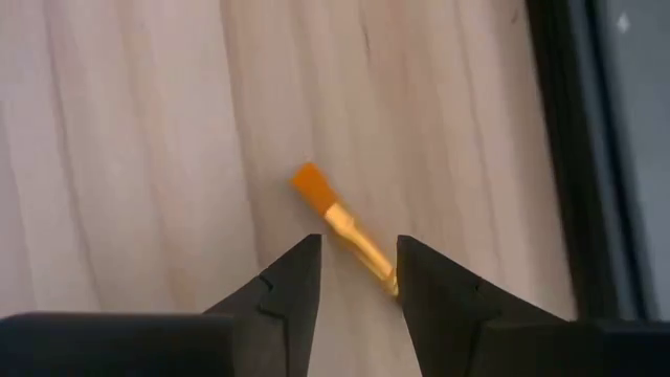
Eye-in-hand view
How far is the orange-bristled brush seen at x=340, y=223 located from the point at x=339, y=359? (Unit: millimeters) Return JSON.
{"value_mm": 51}
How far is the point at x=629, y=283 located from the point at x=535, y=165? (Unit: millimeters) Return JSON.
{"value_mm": 60}
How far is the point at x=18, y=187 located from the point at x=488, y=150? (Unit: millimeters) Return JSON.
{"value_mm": 169}
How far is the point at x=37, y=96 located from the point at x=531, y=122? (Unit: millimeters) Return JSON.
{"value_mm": 186}
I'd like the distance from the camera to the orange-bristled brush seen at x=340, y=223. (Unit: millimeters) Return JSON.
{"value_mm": 123}
